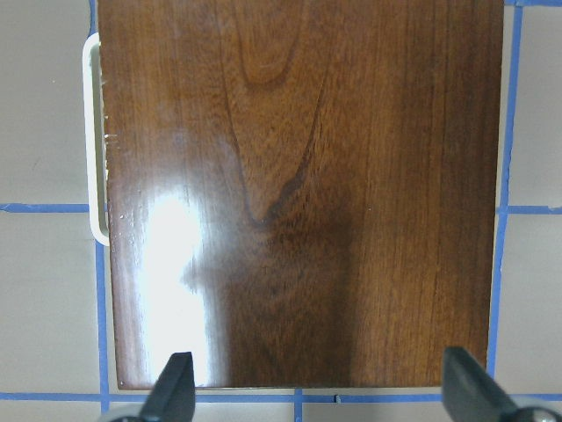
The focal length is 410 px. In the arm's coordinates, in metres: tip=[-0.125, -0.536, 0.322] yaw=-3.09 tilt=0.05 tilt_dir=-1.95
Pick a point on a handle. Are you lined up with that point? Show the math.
Handle: at (90, 52)
Where the gripper would land: (299, 285)
Gap right in the image ~ -0.152 m
Gap up in the image ~ 0.173 m
Image right, in the arm's axes = (cos(yaw), sin(yaw)) = (cos(-3.09), sin(-3.09)) = (-0.999, -0.052)
Image up, in the arm's axes = (-sin(yaw), cos(yaw)) = (0.052, -0.999)
Move = gap right * image right + gap up * image up = -0.152 * (-0.999, -0.052) + 0.173 * (0.052, -0.999) = (0.161, -0.165) m
New position = tip + move = (-0.125, -0.536) + (0.161, -0.165) = (0.036, -0.701) m
Length of the move = sqrt(0.161**2 + (-0.165)**2) = 0.231 m
Lined up (within 0.02 m)? 0.231 >= 0.02, so no
